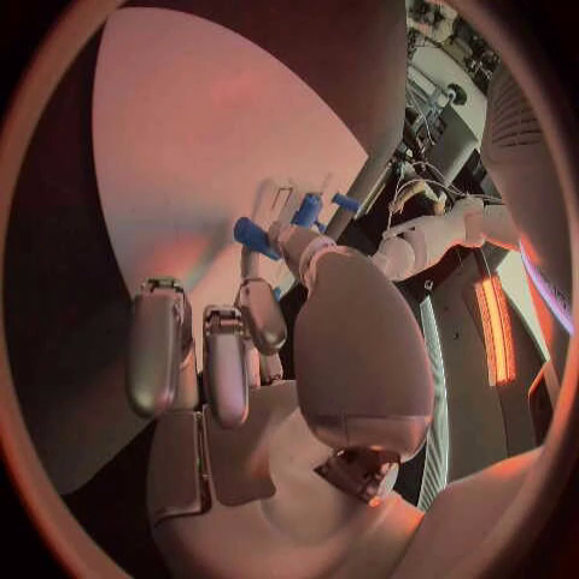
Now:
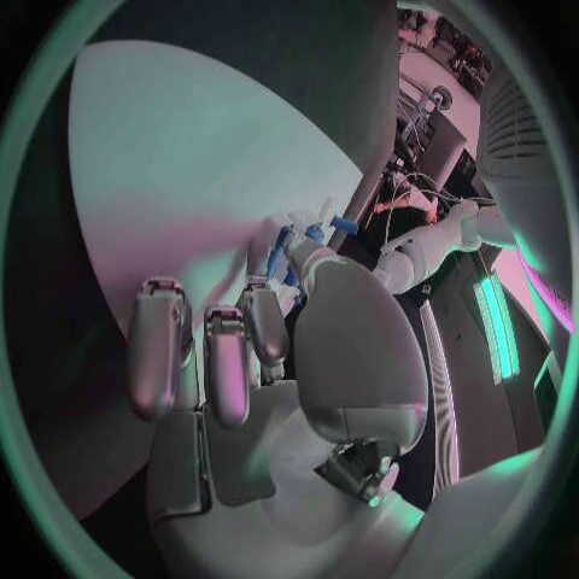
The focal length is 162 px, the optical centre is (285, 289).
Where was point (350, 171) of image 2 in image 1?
[354, 150]
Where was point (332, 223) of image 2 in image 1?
[334, 200]
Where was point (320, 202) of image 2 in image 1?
[322, 175]
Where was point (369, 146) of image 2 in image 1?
[376, 128]
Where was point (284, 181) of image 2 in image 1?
[286, 147]
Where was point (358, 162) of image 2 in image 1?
[364, 142]
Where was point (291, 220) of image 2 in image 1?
[291, 185]
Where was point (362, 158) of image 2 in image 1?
[368, 139]
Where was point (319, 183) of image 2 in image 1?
[322, 156]
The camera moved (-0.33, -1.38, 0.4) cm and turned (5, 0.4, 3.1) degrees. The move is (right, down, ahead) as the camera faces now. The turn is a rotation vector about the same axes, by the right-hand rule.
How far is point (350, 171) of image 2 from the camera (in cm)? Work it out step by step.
Same point in image 1: (354, 150)
Lens distortion: too large to triangulate
Estimated depth ≈ 21.2 cm
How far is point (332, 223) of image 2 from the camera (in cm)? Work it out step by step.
Same point in image 1: (334, 200)
Lens distortion: too large to triangulate
Estimated depth ≈ 25.7 cm
